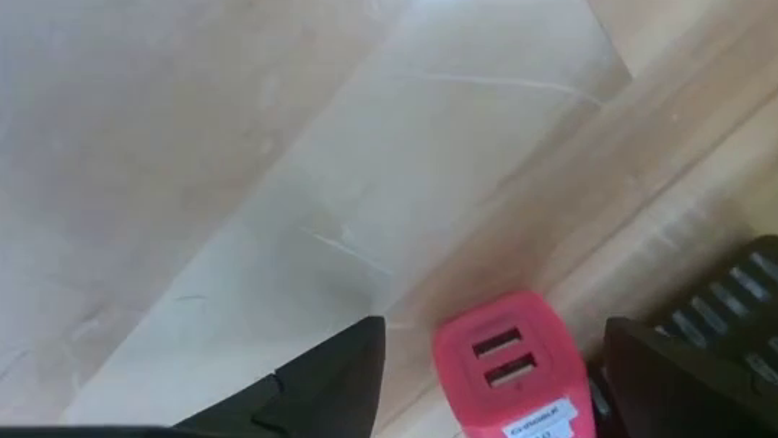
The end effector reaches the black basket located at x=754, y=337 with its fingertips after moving 6.9 centimetres to the right, 0.8 centimetres down and 1.1 centimetres forward.
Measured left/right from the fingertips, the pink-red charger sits 0.3 centimetres to the right.
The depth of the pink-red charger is 11.0 centimetres.
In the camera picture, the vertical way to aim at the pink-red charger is down.
